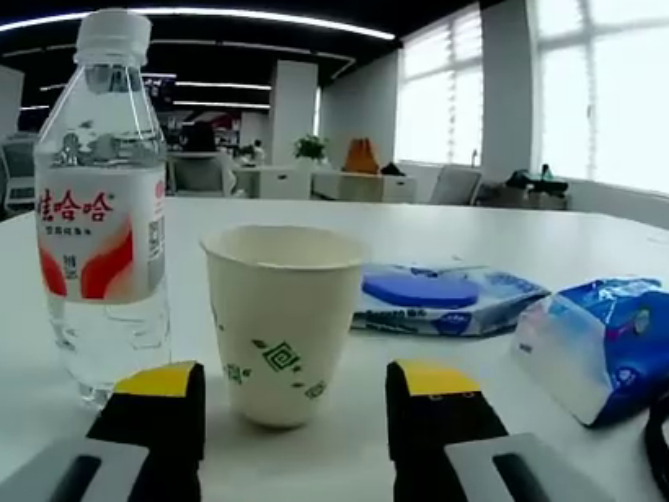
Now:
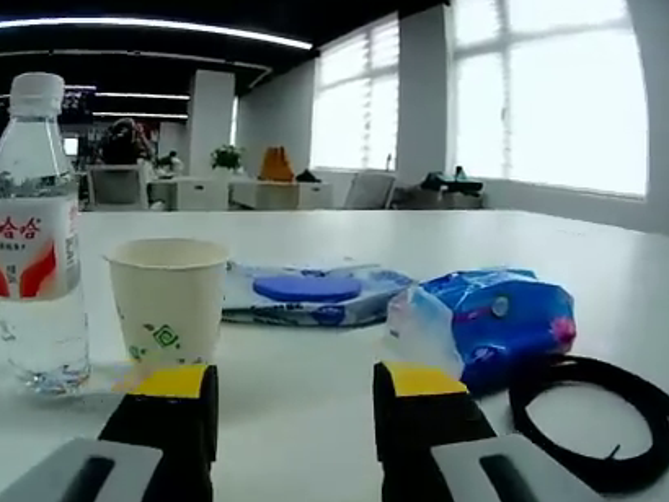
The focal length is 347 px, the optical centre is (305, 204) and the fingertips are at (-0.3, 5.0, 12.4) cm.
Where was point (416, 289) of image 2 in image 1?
[557, 298]
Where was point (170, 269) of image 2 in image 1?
[292, 270]
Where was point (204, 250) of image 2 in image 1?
[325, 243]
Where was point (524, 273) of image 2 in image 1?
[655, 282]
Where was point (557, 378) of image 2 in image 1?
out of view
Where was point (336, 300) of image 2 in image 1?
[458, 306]
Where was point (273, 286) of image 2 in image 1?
[385, 286]
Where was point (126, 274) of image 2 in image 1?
[229, 273]
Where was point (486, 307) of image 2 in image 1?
[631, 321]
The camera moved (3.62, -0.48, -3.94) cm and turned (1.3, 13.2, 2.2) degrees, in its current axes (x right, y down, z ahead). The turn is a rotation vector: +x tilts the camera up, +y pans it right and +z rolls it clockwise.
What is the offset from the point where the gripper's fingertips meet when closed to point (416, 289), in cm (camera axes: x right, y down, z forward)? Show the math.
Match in image 1: (557, 298)
Lens distortion: too large to triangulate
Depth by eye ~ 23.4 cm
Right of the camera ~ 8.0 cm
Down from the camera ~ 6.1 cm
From the fingertips = (right, down, depth) - fingertips = (8.0, 6.1, 23.4) - (-0.3, 5.0, 12.4) = (8.3, 1.1, 11.0) cm
Would closing now pinch that exact spot? no
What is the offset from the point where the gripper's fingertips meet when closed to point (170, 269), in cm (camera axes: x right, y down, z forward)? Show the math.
Match in image 1: (292, 270)
Lens distortion: too large to triangulate
Depth by eye ~ 15.3 cm
Right of the camera ~ -6.4 cm
Down from the camera ~ 3.1 cm
From the fingertips = (right, down, depth) - fingertips = (-6.4, 3.1, 15.3) - (-0.3, 5.0, 12.4) = (-6.1, -1.9, 2.9) cm
Would closing now pinch that exact spot? no
